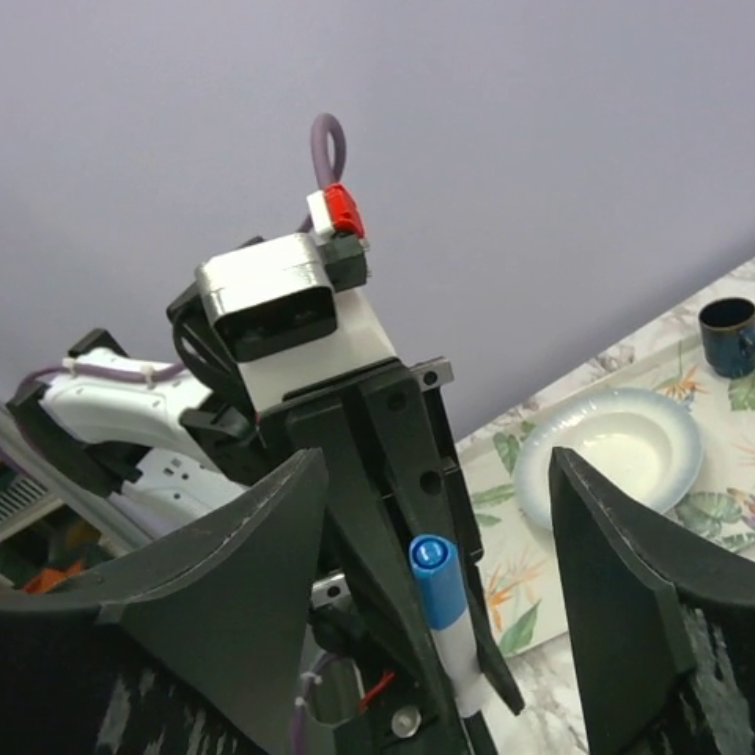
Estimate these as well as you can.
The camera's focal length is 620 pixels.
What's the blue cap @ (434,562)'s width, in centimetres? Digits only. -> 1.2
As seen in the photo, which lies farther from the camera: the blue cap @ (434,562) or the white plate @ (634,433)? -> white plate
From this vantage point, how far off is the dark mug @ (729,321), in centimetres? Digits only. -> 72.8
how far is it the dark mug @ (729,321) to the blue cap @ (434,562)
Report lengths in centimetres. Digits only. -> 66.8
